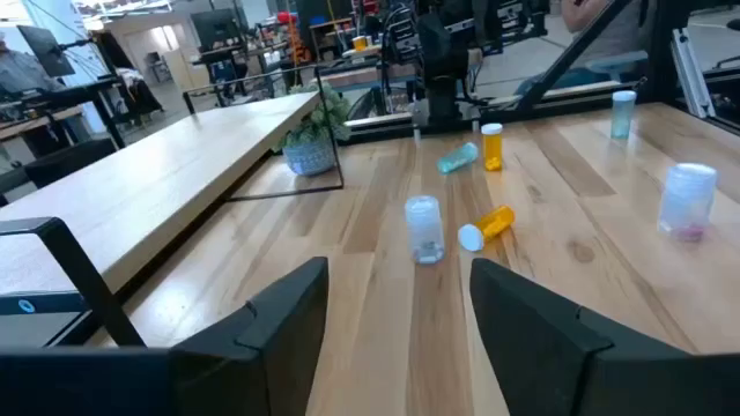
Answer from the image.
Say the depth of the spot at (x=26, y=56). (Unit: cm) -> 290.9 cm.
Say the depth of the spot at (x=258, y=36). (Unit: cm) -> 426.1 cm.
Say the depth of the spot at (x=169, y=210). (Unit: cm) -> 22.5 cm.
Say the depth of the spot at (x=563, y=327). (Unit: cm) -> 6.6 cm.
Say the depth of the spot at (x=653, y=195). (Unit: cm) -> 39.6 cm.
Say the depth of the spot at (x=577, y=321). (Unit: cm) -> 6.8 cm.
